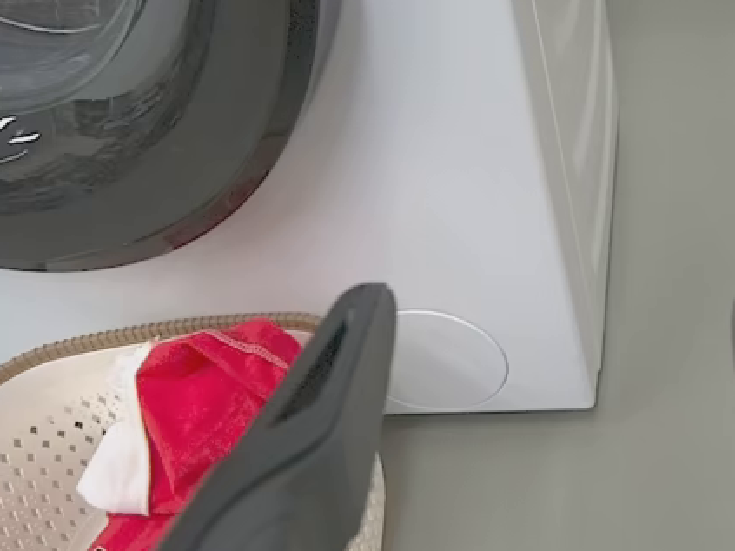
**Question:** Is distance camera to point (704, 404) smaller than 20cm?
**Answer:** no

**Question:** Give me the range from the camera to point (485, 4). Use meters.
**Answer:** 0.421

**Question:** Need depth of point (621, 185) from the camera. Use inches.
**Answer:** 33.4

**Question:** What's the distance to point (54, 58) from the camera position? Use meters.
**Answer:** 0.549

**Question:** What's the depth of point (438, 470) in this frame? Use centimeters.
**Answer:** 65.3

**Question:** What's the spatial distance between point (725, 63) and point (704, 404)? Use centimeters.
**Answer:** 53.5

